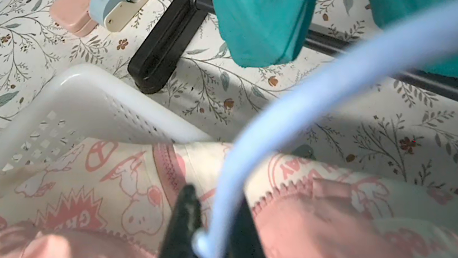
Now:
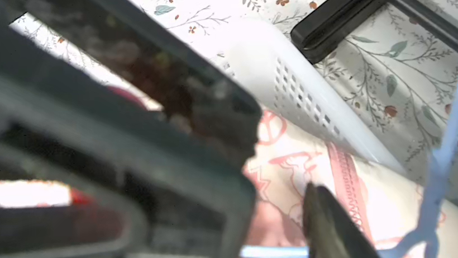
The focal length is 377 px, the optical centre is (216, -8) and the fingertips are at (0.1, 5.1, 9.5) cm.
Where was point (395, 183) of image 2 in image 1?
[209, 149]
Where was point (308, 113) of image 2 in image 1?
[145, 132]
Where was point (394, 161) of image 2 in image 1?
[206, 135]
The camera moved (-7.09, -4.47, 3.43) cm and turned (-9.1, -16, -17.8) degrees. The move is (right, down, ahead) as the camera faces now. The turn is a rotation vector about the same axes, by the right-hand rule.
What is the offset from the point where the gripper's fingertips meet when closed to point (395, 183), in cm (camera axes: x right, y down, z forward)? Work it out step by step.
In image 1: (209, 149)
Lens distortion: small
Without the rotation = (209, 149) rotated by (9.1, 16, 17.8) degrees = (275, 92)
Disparity in x = 275 − 395 = -120 px
Pixels from centre = 275 − 216 = 59 px
Depth = (focal length × move right − pixels from centre × move ahead) ÷ disparity = (377 × (-7.09) − 59 × 3.43) ÷ (-120) = (-2672.93 − 202.37) ÷ (-120) = -2875.3 ÷ (-120) = 24.0 cm
Right of the camera ≈ 11.4 cm
Down from the camera ≈ 11.3 cm
Offset = (right, down, depth) − fingertips = (11.4, 11.3, 24.0) − (0.1, 5.1, 9.5) = (11.3, 6.2, 14.5) cm
Would the fingertips close on that exact spot? no
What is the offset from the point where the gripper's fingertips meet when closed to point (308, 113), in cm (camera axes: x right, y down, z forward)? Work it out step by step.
In image 1: (145, 132)
Lens distortion: small
Without the rotation = (145, 132) rotated by (9.1, 16, 17.8) degrees = (223, 55)
Disparity in x = 223 − 308 = -85 px
Pixels from centre = 223 − 216 = 7 px
Depth = (focal length × move right − pixels from centre × move ahead) ÷ disparity = (377 × (-7.09) − 7 × 3.43) ÷ (-85) = (-2672.93 − 24.01) ÷ (-85) = -2696.94 ÷ (-85) = 31.7 cm
Right of the camera ≈ 7.7 cm
Down from the camera ≈ 9.5 cm
Offset = (right, down, depth) − fingertips = (7.7, 9.5, 31.7) − (0.1, 5.1, 9.5) = (7.6, 4.4, 22.2) cm
Would the fingertips close on that exact spot? no
